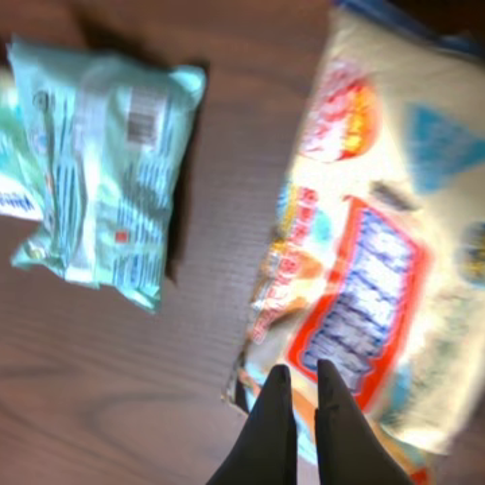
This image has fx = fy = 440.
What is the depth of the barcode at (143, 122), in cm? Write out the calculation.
Physical size ~ 2.4 cm
Edge pixels: (141, 145), (147, 91)
Size in pixels = sqrt((147 - 141)**2 + (145 - 91)**2) = 54 px
Depth = focal length * physical size / size in pixels = 440 * 2.4 / 54 = 19.6 cm
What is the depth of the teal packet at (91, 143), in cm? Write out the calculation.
Physical size ~ 10.7 cm
Edge pixels: (63, 277), (110, 54)
Size in pixels = sqrt((110 - 63)**2 + (277 - 54)**2) = 228 px
Depth = focal length * physical size / size in pixels = 440 * 10.7 / 228 = 20.6 cm
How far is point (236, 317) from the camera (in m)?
0.248
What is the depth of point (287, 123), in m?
0.204
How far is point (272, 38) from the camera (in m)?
0.193
